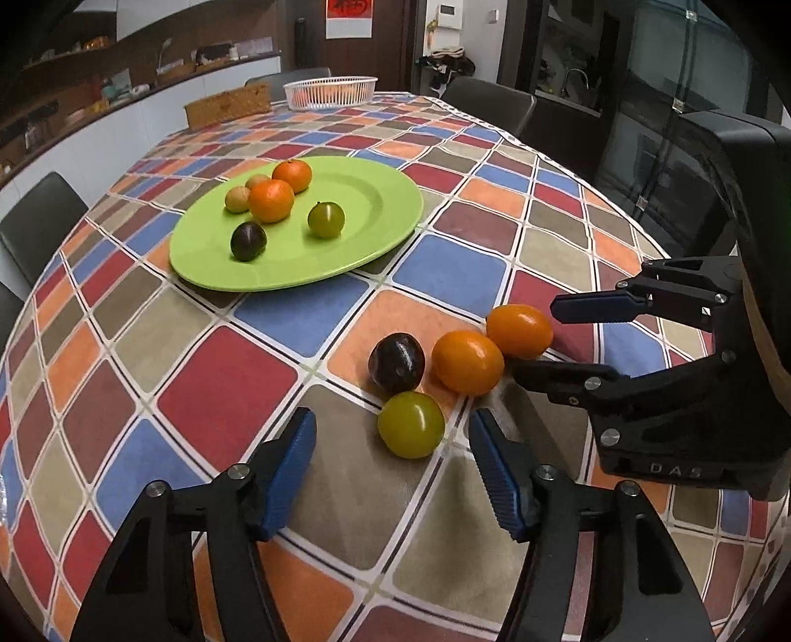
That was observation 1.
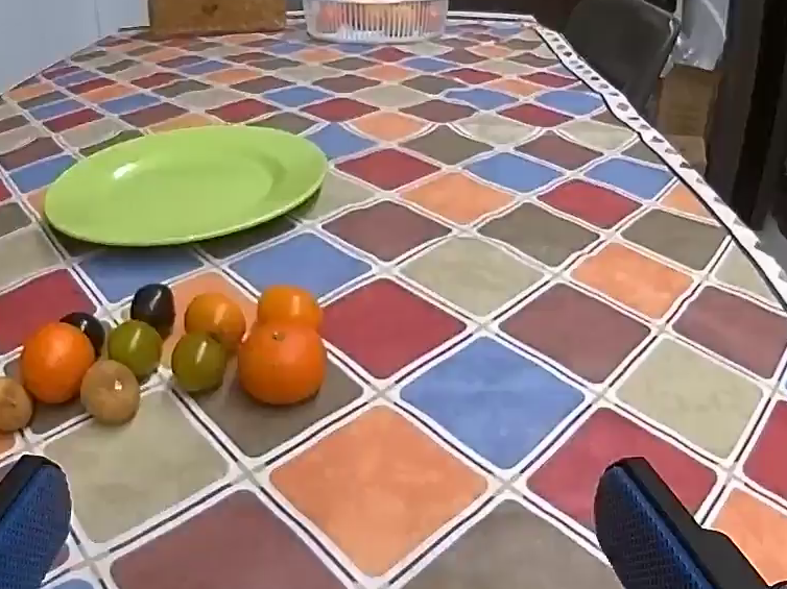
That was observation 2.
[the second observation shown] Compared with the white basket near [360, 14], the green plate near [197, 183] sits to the left in the photo.
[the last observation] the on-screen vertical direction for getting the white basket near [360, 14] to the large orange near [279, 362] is down
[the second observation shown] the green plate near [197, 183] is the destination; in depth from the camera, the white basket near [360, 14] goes closer
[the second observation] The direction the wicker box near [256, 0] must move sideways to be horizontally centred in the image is right.
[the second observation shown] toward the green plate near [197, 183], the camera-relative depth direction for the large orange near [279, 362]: farther
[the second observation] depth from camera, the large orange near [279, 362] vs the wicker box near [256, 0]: closer
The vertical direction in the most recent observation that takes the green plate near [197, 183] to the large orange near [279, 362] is down.
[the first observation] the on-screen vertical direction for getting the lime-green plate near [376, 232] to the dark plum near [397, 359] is down
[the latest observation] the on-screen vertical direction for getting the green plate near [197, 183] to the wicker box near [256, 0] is up
